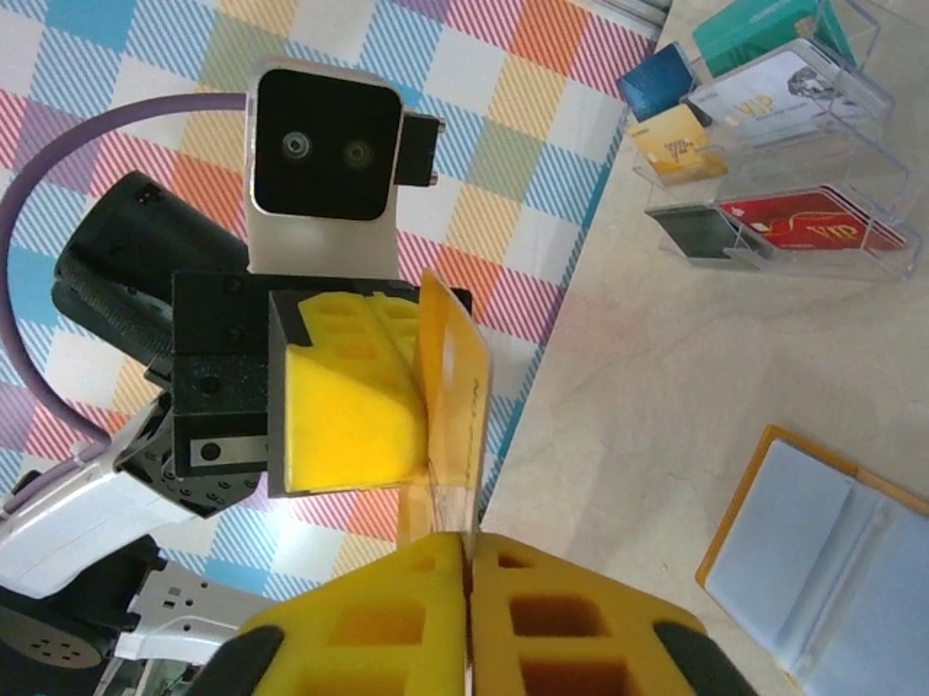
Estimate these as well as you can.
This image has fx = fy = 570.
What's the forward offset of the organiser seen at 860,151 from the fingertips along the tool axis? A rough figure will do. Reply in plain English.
230 millimetres from the fingertips.
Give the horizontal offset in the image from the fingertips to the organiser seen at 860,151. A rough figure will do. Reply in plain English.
From here, 198 millimetres to the right.
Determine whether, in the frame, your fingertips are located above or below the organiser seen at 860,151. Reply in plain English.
The fingertips appear below the organiser seen at 860,151 in the frame.
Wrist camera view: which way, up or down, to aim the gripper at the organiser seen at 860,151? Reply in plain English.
That's a move up.
